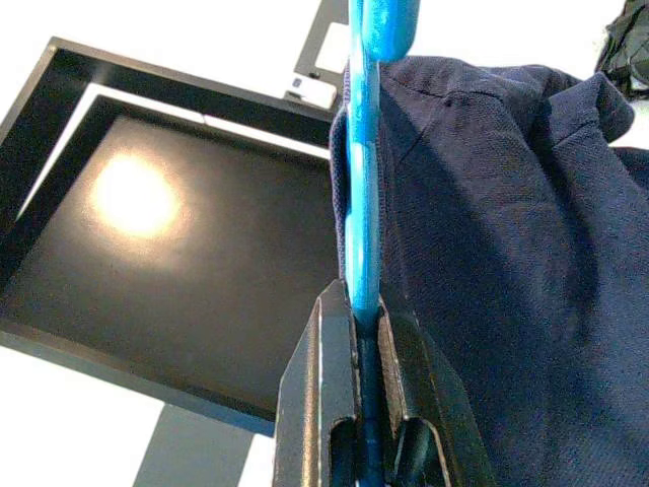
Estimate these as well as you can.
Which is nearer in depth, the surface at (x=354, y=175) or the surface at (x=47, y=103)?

The surface at (x=354, y=175).

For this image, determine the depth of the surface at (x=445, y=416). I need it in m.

Approx. 0.065 m.

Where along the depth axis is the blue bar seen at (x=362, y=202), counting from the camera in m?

Approx. 0.080 m.

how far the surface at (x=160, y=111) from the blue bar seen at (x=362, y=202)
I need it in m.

Approx. 1.100 m.

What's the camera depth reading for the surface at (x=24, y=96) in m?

Approx. 0.896 m.

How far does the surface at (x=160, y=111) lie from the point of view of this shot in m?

Approx. 1.047 m.

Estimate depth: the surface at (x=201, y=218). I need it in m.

Approx. 0.929 m.

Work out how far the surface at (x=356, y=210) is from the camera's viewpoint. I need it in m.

Approx. 0.081 m.

